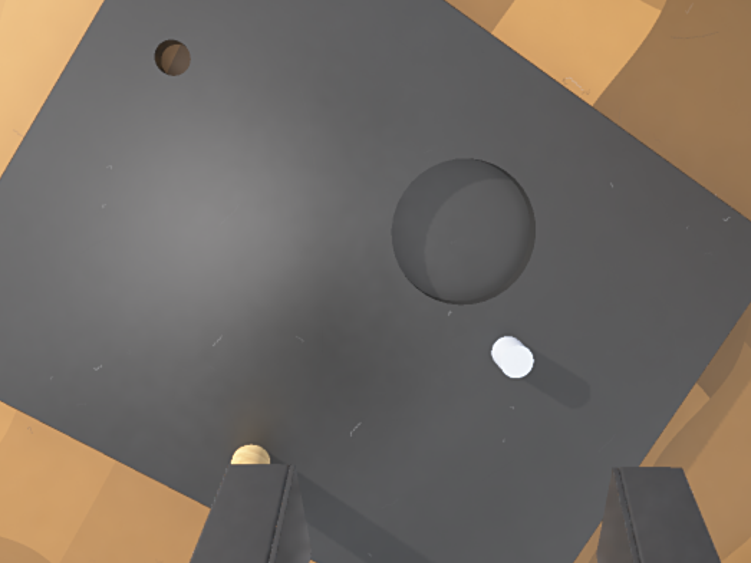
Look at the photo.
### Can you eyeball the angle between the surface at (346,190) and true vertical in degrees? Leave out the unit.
90

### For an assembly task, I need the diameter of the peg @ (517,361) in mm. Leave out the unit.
10

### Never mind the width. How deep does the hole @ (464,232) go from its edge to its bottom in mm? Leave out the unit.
6

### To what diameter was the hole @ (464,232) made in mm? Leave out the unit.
45

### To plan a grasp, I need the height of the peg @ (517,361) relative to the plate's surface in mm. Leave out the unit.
12

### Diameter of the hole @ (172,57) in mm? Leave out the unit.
10

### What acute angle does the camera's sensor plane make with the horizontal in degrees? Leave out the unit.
10

